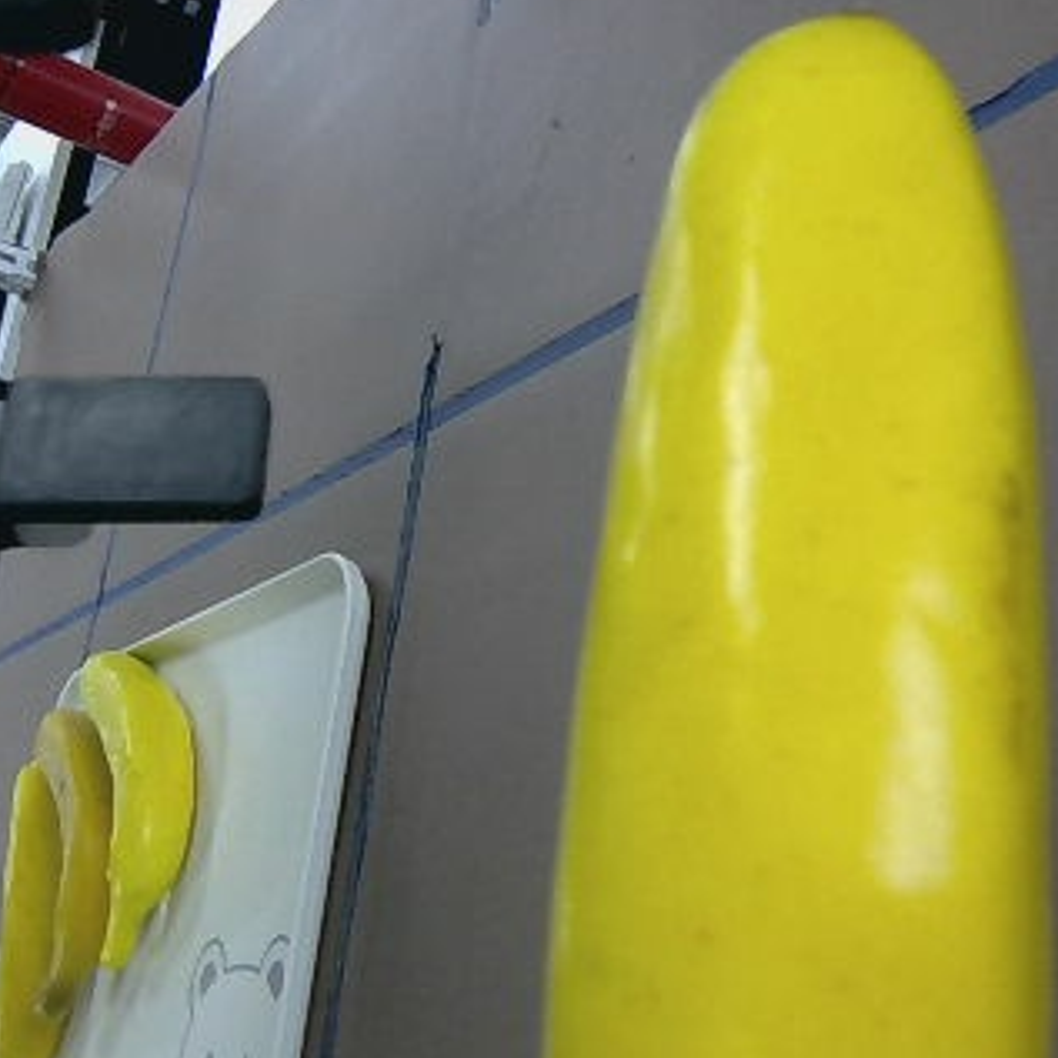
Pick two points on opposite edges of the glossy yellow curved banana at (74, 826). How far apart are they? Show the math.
Physical size ~ 14.4 cm
Edges: (71, 712), (79, 992)
Size in pixels = sqrt((79 - 71)**2 + (992 - 712)**2) = 280 px
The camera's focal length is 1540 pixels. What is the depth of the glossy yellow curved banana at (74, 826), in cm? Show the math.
Depth = focal length * physical size / size in pixels = 1540 * 14.4 / 280 = 79.2 cm
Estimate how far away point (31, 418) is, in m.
0.279
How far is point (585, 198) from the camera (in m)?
0.590
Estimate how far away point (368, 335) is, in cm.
72.8
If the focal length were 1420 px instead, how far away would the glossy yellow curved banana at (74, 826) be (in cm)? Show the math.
Depth = focal length * physical size / size in pixels = 1420 * 14.4 / 280 = 73.0 cm
